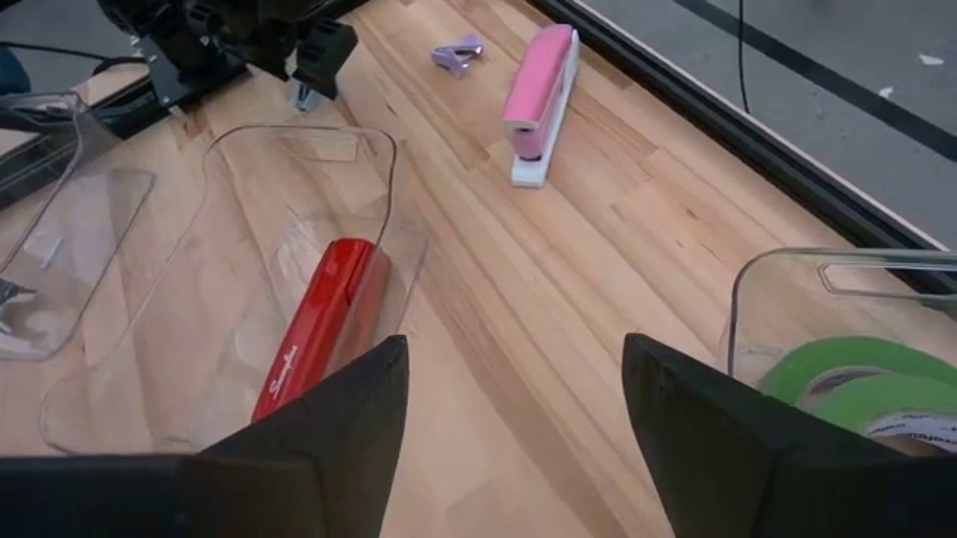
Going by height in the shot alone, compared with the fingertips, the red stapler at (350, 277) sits higher.
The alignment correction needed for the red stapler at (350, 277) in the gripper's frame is 0.103 m left and 0.075 m down.
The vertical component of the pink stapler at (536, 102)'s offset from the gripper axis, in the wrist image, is 0.047 m up.
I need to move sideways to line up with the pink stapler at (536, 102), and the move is 0.036 m right.
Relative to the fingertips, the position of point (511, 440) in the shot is lower.
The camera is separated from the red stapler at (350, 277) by 0.361 m.
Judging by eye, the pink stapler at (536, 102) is 0.372 m from the camera.
